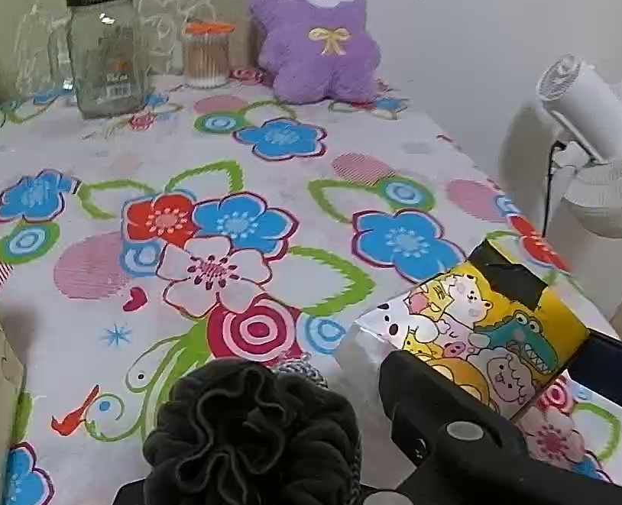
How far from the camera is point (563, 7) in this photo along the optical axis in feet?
2.091

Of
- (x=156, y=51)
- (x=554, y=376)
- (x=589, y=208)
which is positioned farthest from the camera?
(x=589, y=208)

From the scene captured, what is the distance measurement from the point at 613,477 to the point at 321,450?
207 millimetres

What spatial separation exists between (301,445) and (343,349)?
61mm

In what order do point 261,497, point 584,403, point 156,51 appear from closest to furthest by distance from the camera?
point 261,497 → point 584,403 → point 156,51

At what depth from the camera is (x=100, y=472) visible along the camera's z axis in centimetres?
16.9

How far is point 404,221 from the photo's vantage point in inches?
13.13

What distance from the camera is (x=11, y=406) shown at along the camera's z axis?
175 millimetres

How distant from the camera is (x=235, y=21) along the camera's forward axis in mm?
564

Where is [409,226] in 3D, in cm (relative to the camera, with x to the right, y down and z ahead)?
(7.0, -1.9, 33.0)

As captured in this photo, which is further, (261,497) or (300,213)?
(300,213)

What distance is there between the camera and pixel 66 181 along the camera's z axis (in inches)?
13.81

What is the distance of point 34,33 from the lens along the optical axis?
48.9 centimetres

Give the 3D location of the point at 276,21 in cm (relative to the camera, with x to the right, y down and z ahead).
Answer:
(-3.0, -25.9, 48.1)

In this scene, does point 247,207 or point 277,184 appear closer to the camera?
point 247,207

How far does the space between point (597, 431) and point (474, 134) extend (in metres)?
0.642

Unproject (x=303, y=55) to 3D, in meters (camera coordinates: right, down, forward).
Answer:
(-0.002, -0.212, 0.475)

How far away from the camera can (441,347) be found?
129mm

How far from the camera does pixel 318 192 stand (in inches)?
13.89

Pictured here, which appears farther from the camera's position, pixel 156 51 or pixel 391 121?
pixel 156 51

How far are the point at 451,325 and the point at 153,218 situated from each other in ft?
0.776

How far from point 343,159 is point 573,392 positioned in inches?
10.23

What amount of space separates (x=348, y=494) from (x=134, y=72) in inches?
18.62
